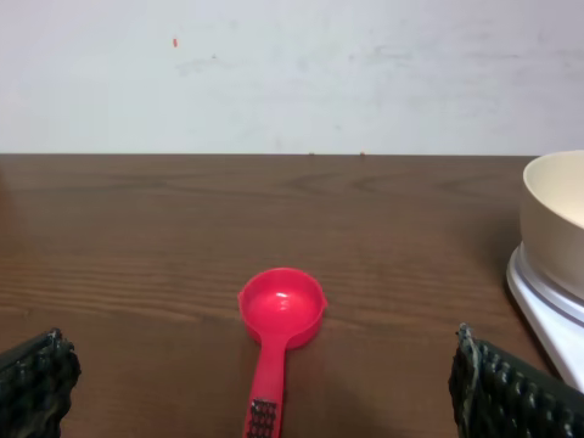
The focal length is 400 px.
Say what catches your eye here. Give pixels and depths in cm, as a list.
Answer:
- scale (573, 335): 28.3 cm

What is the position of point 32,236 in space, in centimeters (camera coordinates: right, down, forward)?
(-29.4, 2.0, 42.7)

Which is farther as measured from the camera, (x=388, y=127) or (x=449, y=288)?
(x=388, y=127)

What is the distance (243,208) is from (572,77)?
470mm

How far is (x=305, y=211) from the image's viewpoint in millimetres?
470

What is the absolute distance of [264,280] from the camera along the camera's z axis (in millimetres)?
316

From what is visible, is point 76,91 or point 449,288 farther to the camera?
point 76,91

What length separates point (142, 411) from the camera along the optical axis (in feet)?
0.827

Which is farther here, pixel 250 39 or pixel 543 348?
pixel 250 39

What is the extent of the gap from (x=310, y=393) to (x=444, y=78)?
0.463 m

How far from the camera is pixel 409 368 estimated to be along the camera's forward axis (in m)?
0.285

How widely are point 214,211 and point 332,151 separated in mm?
229

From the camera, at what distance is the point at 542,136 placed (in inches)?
23.10

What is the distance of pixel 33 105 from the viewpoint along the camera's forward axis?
0.593m

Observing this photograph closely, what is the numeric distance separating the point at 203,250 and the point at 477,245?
279 millimetres

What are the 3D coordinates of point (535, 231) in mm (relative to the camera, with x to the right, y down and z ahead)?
(174, 9, 292)

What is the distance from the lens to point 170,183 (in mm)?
537

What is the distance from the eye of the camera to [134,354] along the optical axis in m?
0.291
